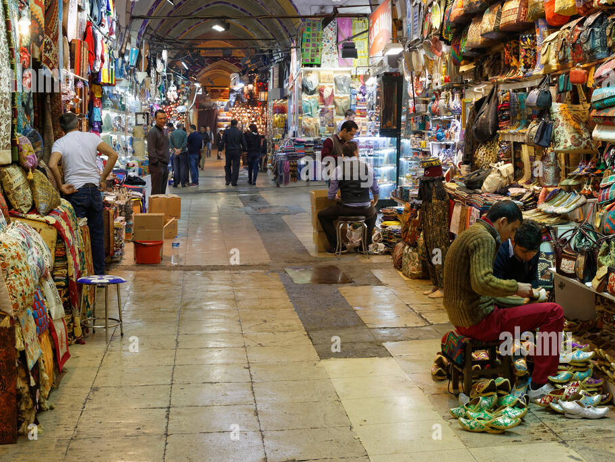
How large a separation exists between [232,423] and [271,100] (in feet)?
86.3

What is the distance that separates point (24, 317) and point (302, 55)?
1663 cm

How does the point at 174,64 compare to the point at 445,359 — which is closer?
the point at 445,359

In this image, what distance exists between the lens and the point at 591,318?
4.94 meters

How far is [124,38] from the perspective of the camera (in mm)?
15293

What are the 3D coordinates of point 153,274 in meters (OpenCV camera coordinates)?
(-1.46, 0.41, 7.45)

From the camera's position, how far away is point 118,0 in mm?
13887

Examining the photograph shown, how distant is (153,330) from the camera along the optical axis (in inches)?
212

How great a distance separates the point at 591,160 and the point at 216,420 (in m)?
3.11

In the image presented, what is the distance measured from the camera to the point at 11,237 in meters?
3.75

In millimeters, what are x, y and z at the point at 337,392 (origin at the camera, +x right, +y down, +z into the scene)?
(161, 849, 4107)

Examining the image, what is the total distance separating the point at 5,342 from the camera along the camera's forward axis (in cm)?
342

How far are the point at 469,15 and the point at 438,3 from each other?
1089mm

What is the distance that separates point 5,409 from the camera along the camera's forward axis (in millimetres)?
3404

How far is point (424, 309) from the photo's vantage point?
5990 millimetres

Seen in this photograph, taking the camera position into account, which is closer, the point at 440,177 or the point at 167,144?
the point at 440,177

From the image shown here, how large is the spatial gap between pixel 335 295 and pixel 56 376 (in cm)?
276

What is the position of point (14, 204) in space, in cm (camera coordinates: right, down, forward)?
(-180, -16, 484)

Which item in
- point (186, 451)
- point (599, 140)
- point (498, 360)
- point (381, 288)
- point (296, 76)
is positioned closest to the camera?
point (186, 451)

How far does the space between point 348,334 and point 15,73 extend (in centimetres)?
284

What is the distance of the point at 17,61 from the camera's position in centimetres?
523

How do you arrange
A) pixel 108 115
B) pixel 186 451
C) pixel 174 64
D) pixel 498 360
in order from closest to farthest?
pixel 186 451 → pixel 498 360 → pixel 108 115 → pixel 174 64

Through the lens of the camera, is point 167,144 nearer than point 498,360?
No
